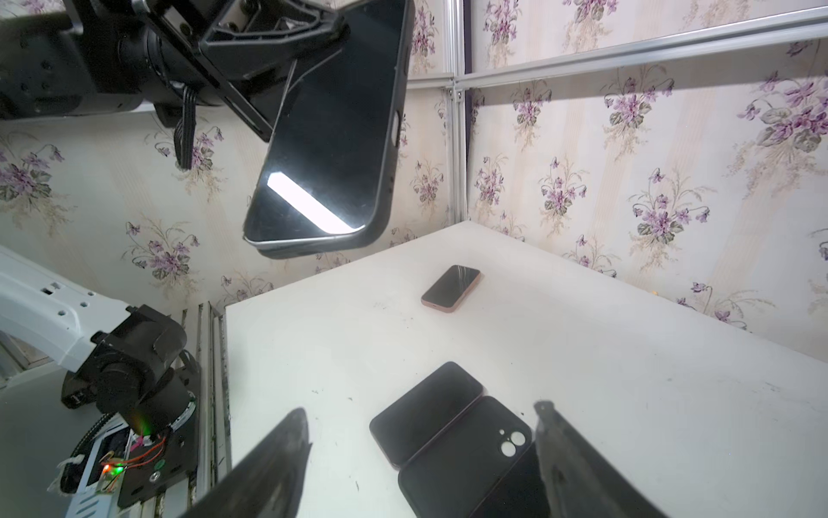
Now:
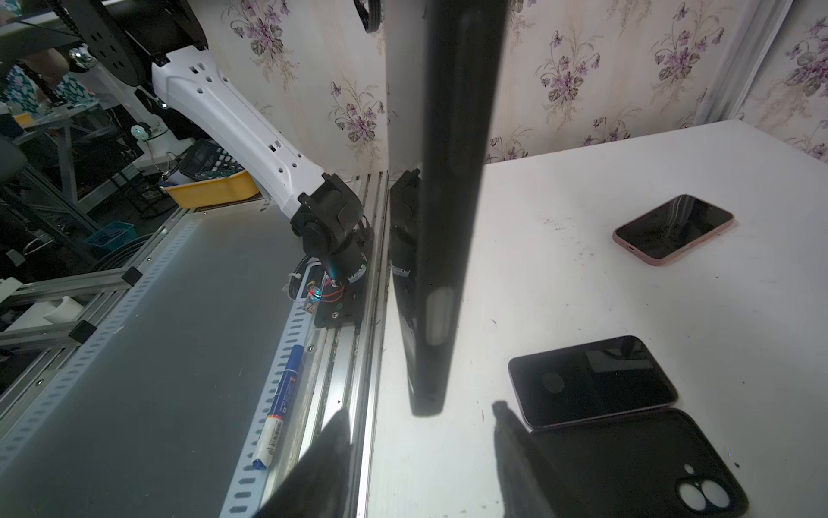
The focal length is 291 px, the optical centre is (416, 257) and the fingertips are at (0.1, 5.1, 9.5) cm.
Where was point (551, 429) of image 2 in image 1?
[412, 460]
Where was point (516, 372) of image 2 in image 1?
[377, 429]
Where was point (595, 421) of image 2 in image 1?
[440, 434]
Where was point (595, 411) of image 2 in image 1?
[440, 425]
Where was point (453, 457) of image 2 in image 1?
out of view
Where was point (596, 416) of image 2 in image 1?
[440, 430]
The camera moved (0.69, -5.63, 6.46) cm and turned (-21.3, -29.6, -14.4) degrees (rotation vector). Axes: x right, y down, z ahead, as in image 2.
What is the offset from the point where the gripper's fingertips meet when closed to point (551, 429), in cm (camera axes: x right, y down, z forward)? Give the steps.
In image 1: (412, 460)
Lens distortion: small
With the camera's turn undone = (412, 460) rotated by (21.3, 29.6, 14.4) degrees = (526, 349)
Disparity in y = 349 − 429 = -80 px
Pixels from centre = 349 − 257 = 92 px
Depth = (focal length × move down − pixels from centre × move ahead) ÷ disparity = (291 × (-5.63) − 92 × 6.46) ÷ (-80) = (-1638.33 − 594.32) ÷ (-80) = -2232.65 ÷ (-80) = 27.9 cm
Right of the camera ≈ 13.0 cm
Down from the camera ≈ 15.4 cm
From the fingertips = (right, down, depth) − fingertips = (13.0, 15.4, 27.9) − (0.1, 5.1, 9.5) = (12.9, 10.3, 18.4) cm
Between the fingers? no
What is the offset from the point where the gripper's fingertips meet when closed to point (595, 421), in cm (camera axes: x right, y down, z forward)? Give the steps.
In image 1: (440, 434)
Lens distortion: small
With the camera's turn undone = (440, 434) rotated by (21.3, 29.6, 14.4) degrees = (561, 341)
Disparity in y = 341 − 421 = -80 px
Pixels from centre = 341 − 257 = 84 px
Depth = (focal length × move down − pixels from centre × move ahead) ÷ disparity = (291 × (-5.63) − 84 × 6.46) ÷ (-80) = (-1638.33 − 542.64) ÷ (-80) = -2180.97 ÷ (-80) = 27.3 cm
Right of the camera ≈ 16.8 cm
Down from the camera ≈ 14.5 cm
From the fingertips = (right, down, depth) − fingertips = (16.8, 14.5, 27.3) − (0.1, 5.1, 9.5) = (16.7, 9.4, 17.8) cm
Between the fingers? no
